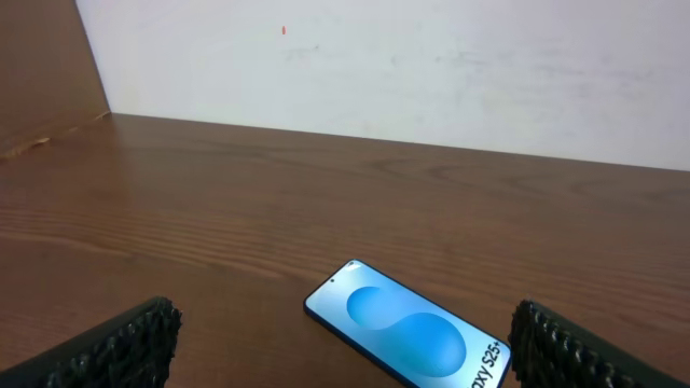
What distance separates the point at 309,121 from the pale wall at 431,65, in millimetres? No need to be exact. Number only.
219
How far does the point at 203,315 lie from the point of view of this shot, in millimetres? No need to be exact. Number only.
284
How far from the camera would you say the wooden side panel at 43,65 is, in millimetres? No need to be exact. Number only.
514
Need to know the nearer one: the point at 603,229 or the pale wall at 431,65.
point at 603,229
